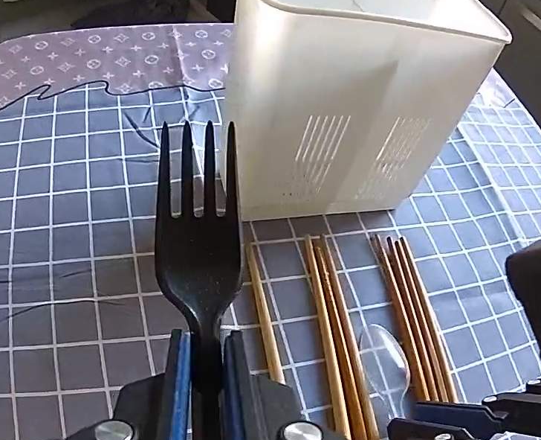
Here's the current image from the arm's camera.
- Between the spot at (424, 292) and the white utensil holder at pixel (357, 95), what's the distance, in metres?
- about 0.145 metres
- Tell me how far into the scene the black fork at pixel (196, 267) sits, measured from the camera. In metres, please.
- about 0.128 metres
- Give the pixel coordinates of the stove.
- not in this picture
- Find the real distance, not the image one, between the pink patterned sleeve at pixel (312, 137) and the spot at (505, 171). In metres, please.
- not found
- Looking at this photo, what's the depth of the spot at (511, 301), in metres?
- about 0.312 metres
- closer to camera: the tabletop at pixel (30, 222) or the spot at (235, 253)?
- the spot at (235, 253)
